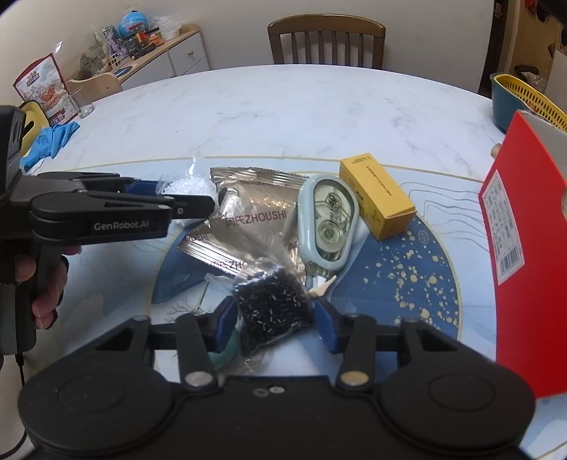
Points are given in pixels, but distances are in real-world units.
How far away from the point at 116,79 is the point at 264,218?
70.0 cm

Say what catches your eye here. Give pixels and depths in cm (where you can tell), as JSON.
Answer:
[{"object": "glass", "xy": [82, 103]}, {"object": "round blue mat", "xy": [408, 283], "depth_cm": 18.0}, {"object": "silver foil packet", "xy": [255, 216], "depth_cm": 19.1}, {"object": "open red box", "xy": [531, 248]}, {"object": "pale green correction tape", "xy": [328, 219], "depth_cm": 19.4}, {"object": "yellow box", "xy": [376, 198], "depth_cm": 18.7}]

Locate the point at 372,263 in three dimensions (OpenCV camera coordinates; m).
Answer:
(0.072, 0.017, 0.194)

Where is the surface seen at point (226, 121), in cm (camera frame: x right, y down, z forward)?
(-7.1, -16.6, 33.3)

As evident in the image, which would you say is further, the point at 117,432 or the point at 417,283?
the point at 417,283

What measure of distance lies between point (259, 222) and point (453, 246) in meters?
0.166

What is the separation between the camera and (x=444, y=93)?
1.127 ft

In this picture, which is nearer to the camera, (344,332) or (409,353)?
(409,353)

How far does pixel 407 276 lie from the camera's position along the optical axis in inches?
7.23

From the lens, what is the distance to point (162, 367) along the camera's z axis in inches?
6.50

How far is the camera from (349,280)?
0.189m

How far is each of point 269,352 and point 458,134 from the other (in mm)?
349

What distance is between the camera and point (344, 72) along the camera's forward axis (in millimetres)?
396

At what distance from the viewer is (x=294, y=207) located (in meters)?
0.198

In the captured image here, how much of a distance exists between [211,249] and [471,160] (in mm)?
308

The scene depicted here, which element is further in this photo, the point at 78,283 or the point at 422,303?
the point at 78,283

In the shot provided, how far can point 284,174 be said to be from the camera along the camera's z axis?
0.739 feet

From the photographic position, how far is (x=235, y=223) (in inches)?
7.37
